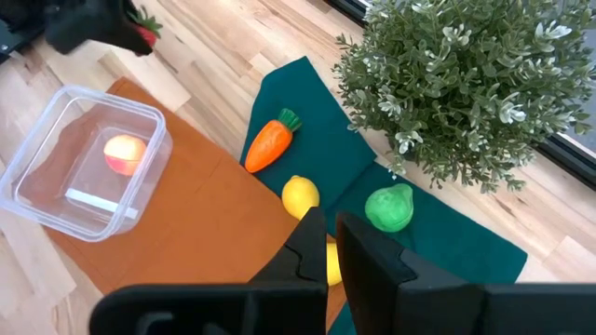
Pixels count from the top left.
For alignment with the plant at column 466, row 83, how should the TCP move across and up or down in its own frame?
4.2 inches right; 1.5 inches up

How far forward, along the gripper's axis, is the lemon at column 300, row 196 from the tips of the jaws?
about 8.5 inches

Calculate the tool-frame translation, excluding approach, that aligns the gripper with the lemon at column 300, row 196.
0.2 inches left; 3.7 inches down

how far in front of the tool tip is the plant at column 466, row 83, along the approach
about 4.7 inches

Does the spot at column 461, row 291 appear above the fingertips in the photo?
no

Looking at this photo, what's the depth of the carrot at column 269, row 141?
about 14.6 inches

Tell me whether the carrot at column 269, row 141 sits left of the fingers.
yes

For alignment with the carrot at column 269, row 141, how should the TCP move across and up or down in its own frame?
1.7 inches left; 1.7 inches down

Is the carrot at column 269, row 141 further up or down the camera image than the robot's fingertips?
up

